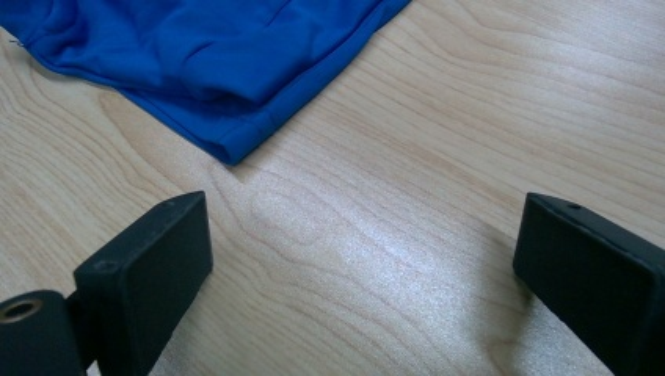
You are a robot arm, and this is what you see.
Tell me the distance from the viewpoint to the surface at [146, 140]. Reply in plain English.
0.122 metres from the camera.
Give me the direct distance from the surface at [502, 198] to the surface at [146, 140]. Reply in plain English.
approx 0.124 metres
which of the surface at [236, 310] and the surface at [223, 159] does the camera see from farther away
Reply in plain English.
The surface at [223, 159], by depth.
What's the depth to the surface at [502, 198]? Reply in plain English.
0.110 metres, roughly.
From where this photo was taken, how far away is the surface at [226, 82]? Reply in plain English.
Maybe 0.114 metres.
At what distance from the camera does the surface at [468, 55] appear? Reply in plain English.
Estimated at 0.139 metres.
Determine the distance from the surface at [468, 55] to the surface at [226, 82]. Reply in plain English.
Straight line: 0.097 metres.
